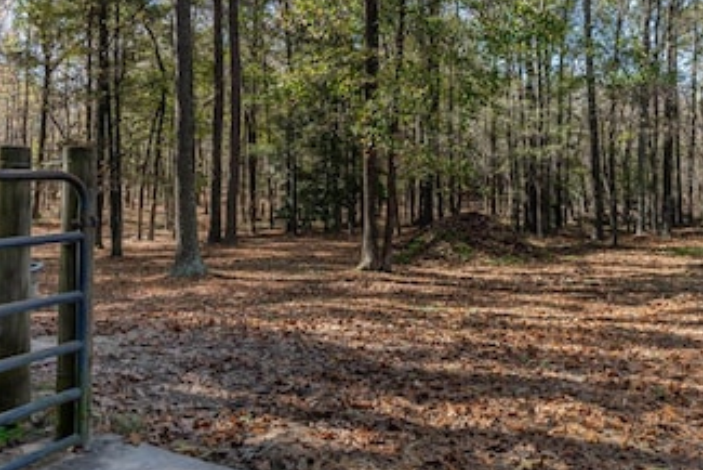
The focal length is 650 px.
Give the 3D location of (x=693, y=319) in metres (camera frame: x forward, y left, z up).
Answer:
(8.08, -4.46, -1.10)

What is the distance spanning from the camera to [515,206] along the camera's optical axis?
2607cm

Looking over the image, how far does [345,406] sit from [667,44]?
21742 millimetres

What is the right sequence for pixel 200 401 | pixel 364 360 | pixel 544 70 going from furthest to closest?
pixel 544 70
pixel 364 360
pixel 200 401

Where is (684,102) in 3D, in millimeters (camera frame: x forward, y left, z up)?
(29697, -16060, 6350)

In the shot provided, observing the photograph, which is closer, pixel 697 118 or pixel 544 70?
pixel 544 70

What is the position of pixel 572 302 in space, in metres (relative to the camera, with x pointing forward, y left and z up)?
(9.45, -3.32, -1.00)

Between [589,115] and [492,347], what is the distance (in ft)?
42.3

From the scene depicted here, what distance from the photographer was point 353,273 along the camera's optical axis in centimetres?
1205

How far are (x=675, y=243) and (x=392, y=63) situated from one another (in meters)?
12.5

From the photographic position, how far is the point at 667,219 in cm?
2254

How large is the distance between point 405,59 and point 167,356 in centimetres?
751

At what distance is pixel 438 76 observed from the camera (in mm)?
11348

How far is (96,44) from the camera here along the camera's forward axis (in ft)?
52.9

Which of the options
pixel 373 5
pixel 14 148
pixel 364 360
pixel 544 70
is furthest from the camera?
pixel 544 70

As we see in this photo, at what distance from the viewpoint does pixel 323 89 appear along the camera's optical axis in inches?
516

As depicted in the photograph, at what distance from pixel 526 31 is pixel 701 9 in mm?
15731

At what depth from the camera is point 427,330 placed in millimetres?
7205

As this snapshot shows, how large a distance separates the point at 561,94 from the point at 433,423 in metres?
18.1

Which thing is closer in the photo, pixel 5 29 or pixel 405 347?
pixel 405 347

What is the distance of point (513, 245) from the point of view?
48.6 ft

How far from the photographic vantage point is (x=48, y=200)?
3588 centimetres

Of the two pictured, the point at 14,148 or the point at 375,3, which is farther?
the point at 375,3
